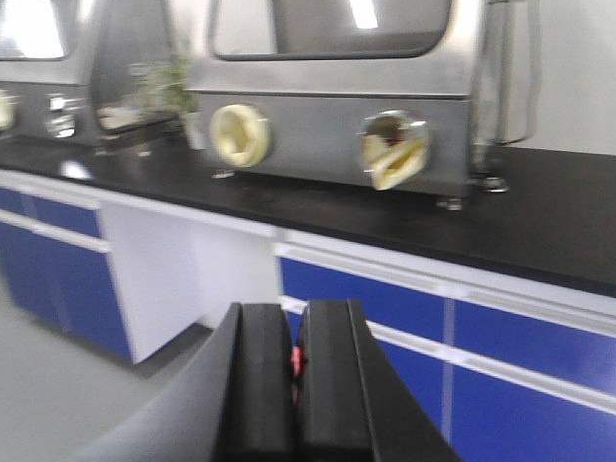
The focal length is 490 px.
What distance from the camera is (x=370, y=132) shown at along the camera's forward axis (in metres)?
0.975

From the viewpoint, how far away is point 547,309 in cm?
78.7

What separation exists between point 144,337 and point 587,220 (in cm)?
135.4

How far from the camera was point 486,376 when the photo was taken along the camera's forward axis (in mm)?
912

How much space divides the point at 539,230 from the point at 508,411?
0.333 metres

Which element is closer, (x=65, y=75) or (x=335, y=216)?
(x=335, y=216)

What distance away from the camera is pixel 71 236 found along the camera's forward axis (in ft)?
5.041

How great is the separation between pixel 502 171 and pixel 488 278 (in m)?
0.456

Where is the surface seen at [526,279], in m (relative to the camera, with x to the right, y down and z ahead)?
(0.337, 0.075, 0.771)

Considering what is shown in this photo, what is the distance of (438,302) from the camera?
904 mm

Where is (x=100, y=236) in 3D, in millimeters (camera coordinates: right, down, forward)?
(-625, 16, 1456)

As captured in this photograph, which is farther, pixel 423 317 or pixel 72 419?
pixel 72 419

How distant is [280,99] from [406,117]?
0.940 ft

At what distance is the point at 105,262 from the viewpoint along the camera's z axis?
1.495 m

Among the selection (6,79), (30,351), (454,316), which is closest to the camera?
(454,316)

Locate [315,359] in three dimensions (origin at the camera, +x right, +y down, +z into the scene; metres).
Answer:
(0.001, 0.025, 0.096)

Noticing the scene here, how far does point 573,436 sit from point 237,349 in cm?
95.3

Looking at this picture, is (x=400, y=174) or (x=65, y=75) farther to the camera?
(x=65, y=75)

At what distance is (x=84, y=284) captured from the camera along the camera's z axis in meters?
1.623

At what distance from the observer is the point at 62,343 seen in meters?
1.898

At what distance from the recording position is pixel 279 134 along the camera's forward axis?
110.3 cm

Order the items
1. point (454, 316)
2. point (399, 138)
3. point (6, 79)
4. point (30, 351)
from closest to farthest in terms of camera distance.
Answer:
point (454, 316) < point (399, 138) < point (6, 79) < point (30, 351)

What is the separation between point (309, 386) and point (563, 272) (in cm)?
75.8
